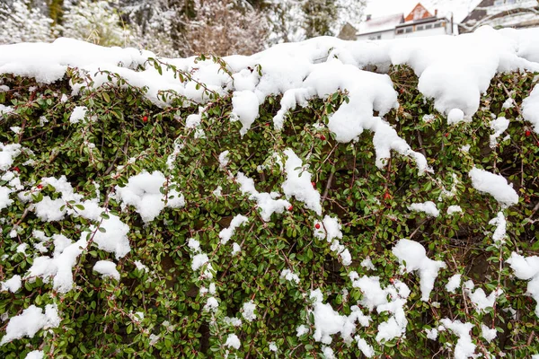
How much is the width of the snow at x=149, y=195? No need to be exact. 120 mm.
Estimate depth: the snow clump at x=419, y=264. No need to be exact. 608 mm.
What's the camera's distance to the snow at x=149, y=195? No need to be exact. 610 mm.
